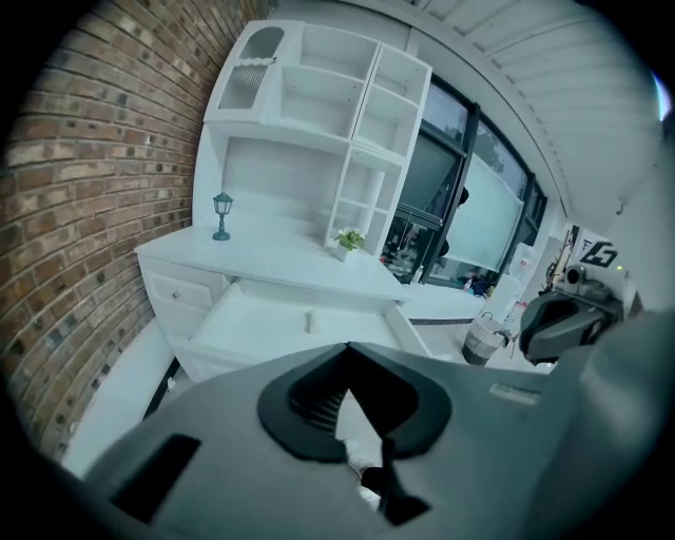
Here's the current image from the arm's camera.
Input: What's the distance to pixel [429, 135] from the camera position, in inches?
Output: 42.5 inches
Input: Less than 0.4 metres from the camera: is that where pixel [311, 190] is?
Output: no
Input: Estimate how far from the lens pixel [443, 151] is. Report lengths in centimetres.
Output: 118.7 centimetres
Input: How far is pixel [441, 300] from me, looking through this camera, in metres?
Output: 1.548 metres
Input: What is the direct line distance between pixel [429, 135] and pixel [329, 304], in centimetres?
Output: 165.2 centimetres
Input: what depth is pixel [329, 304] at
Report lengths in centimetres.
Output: 55.0 centimetres
